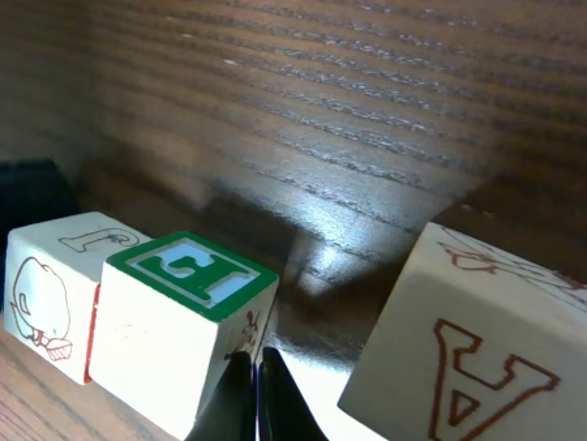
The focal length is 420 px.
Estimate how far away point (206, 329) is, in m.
0.081
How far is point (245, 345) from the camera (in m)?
0.096
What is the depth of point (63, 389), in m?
0.158
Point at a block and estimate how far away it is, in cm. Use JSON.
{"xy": [504, 372], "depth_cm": 5.7}
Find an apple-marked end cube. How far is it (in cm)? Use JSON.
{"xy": [60, 248], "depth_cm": 10.4}
